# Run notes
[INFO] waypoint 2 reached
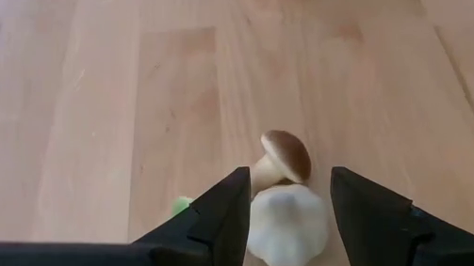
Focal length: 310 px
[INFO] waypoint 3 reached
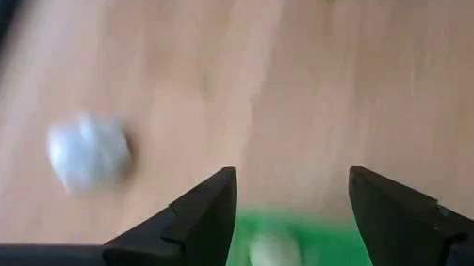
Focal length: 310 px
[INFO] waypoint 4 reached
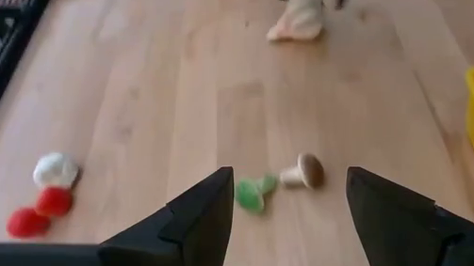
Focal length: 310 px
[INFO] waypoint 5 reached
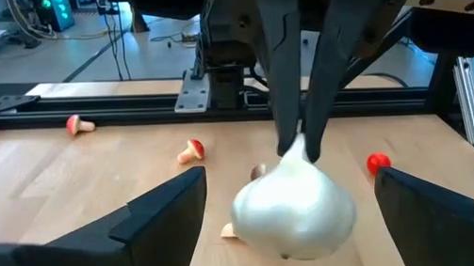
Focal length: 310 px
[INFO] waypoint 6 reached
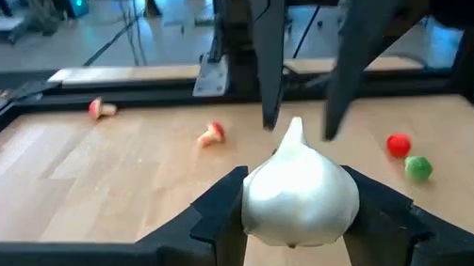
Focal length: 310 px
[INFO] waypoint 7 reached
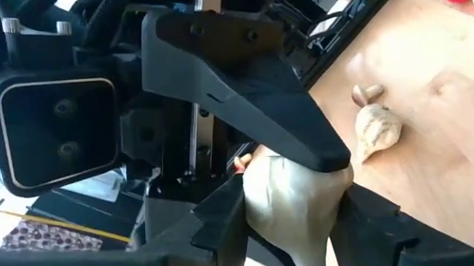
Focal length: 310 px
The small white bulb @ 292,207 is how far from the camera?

7.9 cm

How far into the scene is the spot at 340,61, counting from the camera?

48.7 cm

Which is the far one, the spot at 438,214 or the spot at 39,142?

the spot at 438,214

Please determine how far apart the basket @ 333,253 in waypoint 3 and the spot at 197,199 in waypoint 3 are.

17.4 cm

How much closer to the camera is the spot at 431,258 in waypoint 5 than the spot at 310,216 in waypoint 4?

15.4 cm

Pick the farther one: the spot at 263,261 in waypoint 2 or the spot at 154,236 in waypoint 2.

the spot at 263,261 in waypoint 2

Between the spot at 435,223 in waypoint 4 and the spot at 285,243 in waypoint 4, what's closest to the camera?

the spot at 435,223 in waypoint 4

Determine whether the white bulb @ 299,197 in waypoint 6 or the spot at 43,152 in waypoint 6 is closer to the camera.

the white bulb @ 299,197 in waypoint 6

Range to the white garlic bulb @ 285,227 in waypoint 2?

12.6 cm

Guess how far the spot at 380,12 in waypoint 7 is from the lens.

44.4 cm

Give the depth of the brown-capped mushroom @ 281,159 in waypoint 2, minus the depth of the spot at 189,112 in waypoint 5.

-35.7 cm

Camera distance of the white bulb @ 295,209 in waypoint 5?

8.2 cm

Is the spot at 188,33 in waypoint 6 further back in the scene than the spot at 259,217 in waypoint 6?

yes

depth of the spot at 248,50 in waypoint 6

45.4 cm

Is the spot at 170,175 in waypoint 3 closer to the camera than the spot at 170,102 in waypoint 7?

no

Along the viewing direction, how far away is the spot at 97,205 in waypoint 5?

35.4 cm

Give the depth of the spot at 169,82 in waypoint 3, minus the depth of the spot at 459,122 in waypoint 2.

13.7 cm

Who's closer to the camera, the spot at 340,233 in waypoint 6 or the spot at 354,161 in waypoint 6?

the spot at 340,233 in waypoint 6

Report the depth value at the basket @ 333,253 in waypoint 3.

21.6 cm

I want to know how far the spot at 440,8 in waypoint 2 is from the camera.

19.1 cm

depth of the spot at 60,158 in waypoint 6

41.4 cm

